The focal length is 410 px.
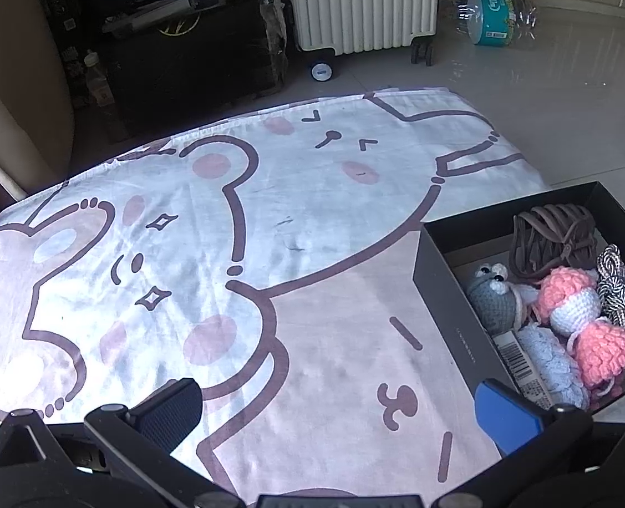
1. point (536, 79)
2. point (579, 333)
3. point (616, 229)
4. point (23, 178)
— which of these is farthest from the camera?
point (536, 79)

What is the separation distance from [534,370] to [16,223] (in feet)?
2.03

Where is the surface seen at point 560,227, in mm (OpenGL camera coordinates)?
(199, 25, -291)

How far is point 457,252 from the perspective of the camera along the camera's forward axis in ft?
1.09

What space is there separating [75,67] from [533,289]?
3.879 ft

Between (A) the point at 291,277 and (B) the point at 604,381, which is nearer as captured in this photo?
(B) the point at 604,381

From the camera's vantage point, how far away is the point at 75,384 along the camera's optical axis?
31.4 centimetres

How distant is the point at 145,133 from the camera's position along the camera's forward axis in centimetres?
82.0

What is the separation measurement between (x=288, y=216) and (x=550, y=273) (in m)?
0.25

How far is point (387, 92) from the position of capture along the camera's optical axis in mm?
527

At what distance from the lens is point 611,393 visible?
23.3 centimetres

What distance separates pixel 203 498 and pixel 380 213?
0.36 meters

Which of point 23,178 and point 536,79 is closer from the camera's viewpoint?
point 23,178

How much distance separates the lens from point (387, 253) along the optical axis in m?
0.37

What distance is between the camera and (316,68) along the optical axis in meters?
0.90

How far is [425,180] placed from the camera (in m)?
0.42

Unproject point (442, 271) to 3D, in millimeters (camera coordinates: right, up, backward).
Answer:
(90, -11, -276)

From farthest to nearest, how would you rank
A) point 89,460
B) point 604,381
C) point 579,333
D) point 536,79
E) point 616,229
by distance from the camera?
point 536,79, point 616,229, point 579,333, point 604,381, point 89,460

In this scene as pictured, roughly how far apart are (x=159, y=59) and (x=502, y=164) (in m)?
0.67

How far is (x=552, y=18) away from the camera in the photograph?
123.0 cm

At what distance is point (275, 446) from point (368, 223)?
22.0 cm

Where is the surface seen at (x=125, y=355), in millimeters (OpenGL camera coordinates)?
(-164, -85, -327)

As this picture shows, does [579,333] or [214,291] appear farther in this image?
[214,291]
